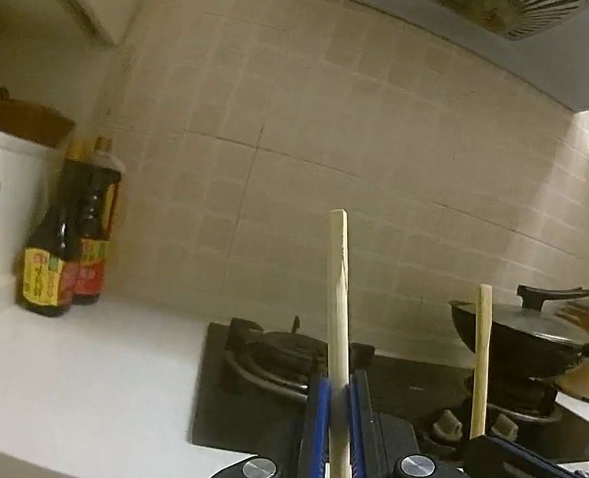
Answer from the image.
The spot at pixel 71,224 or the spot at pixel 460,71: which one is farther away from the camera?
spot at pixel 460,71
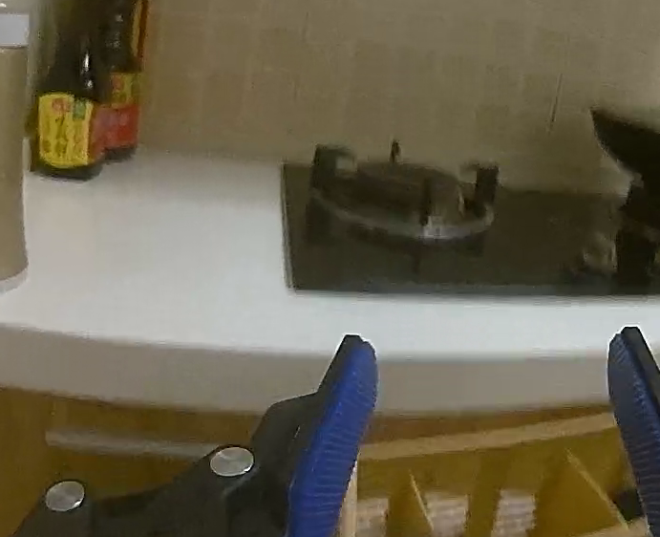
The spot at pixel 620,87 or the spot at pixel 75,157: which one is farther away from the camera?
spot at pixel 620,87
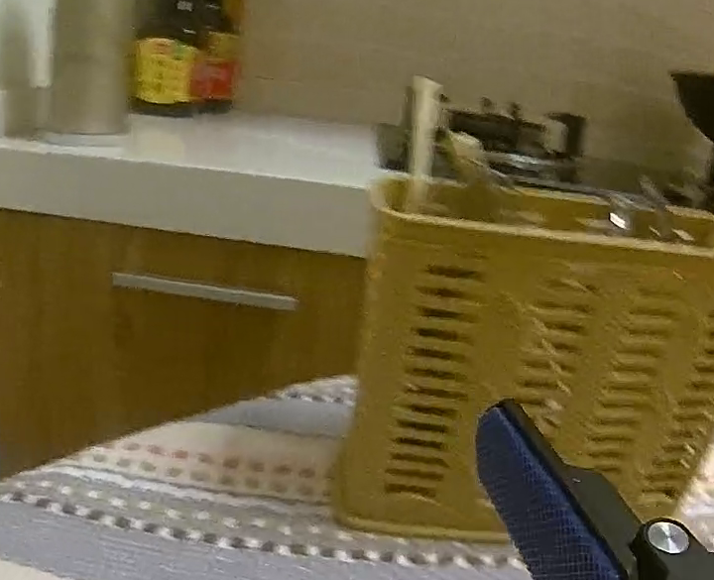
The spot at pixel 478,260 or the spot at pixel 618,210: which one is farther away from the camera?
spot at pixel 618,210
